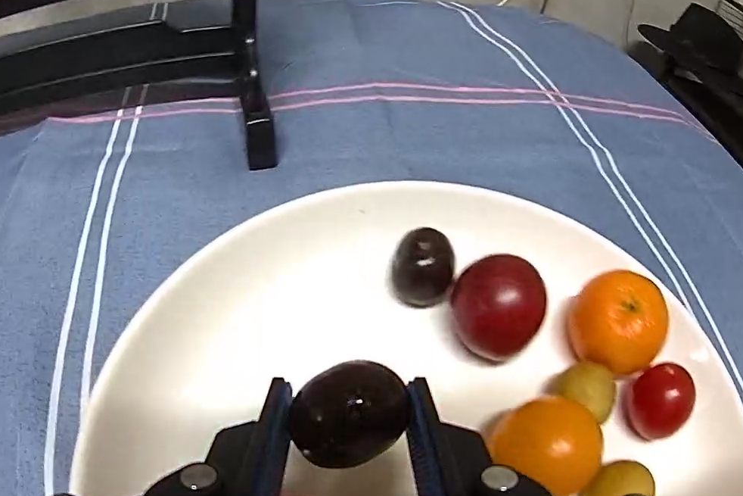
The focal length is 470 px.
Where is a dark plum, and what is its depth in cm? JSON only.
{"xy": [352, 410], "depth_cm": 10.2}
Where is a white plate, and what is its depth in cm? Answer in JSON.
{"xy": [290, 294], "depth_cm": 18.1}
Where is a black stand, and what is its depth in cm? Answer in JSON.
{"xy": [7, 85], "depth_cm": 22.5}
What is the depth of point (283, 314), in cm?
17.7
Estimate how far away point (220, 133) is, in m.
0.272
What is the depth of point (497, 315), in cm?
15.9
